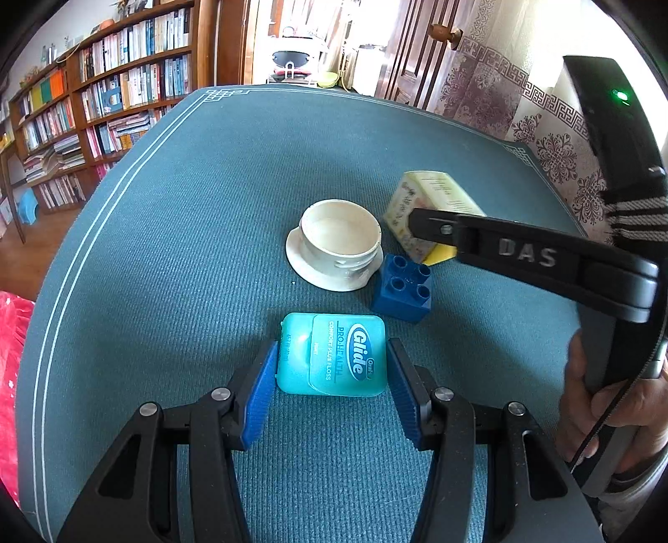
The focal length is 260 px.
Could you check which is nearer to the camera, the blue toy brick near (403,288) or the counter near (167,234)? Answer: The blue toy brick
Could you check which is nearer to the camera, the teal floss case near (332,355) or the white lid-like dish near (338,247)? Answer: The teal floss case
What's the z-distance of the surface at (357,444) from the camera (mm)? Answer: 103mm
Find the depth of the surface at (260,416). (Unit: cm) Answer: 8.0cm
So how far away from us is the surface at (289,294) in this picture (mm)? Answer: 145mm
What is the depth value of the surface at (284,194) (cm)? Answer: 19.3cm
